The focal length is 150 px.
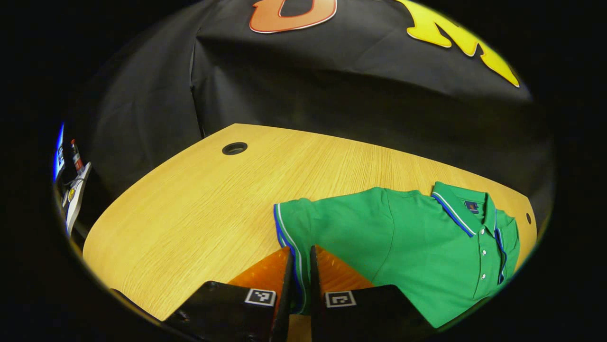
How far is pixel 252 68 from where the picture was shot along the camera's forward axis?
35.4 centimetres

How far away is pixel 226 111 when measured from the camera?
1.545ft

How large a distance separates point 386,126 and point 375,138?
5.2 centimetres

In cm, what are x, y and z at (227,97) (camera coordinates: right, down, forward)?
(-27.2, -30.7, 43.6)

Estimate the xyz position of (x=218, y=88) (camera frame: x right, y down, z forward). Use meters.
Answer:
(-0.315, -0.358, 0.418)

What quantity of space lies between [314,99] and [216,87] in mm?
385

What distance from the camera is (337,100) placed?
0.353 m

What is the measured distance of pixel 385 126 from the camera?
1.135 ft

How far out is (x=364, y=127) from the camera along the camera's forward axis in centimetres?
37.0

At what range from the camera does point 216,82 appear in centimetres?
40.4

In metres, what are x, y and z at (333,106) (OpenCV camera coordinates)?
(0.081, -0.203, 0.366)

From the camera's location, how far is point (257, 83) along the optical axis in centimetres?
38.6

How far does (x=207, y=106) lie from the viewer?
1.555 feet

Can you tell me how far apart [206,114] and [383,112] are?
0.644 m

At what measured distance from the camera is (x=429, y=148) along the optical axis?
1.069 ft

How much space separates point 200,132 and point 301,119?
1.537 ft
